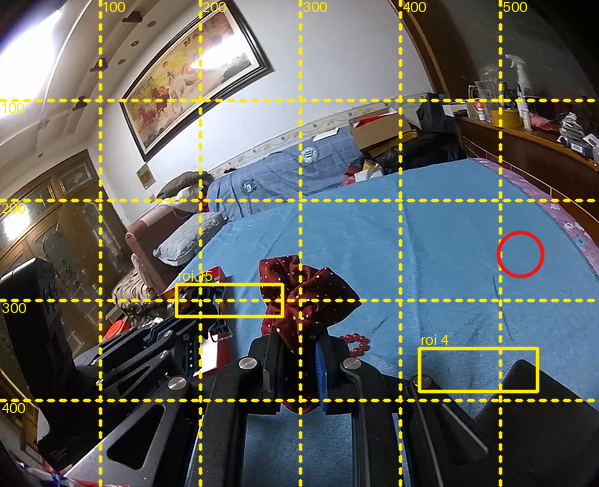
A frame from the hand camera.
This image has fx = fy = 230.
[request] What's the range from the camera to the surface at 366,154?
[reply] That's 1.23 m.
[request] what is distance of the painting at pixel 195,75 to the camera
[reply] 1.53 m from the camera.
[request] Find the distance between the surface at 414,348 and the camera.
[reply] Around 0.18 m.
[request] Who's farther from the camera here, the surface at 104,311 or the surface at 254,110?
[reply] The more distant is the surface at 104,311.
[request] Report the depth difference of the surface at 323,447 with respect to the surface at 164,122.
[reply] -1.77 m, approximately.
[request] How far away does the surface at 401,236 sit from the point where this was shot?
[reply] Roughly 0.34 m.
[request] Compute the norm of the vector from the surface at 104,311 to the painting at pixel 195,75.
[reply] Close to 3.42 m.
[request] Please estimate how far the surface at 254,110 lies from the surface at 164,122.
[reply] My estimate is 1.15 m.
